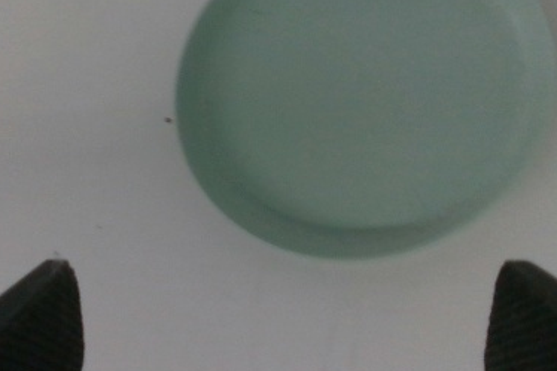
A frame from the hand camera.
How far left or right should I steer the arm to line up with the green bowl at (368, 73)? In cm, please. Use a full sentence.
In the left-right direction, the green bowl at (368, 73) is displaced from the claw by 5.7 cm to the right.

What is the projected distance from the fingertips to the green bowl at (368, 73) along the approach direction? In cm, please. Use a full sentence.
The forward offset of the green bowl at (368, 73) from the gripper's fingertips along the tool axis is 24.0 cm.

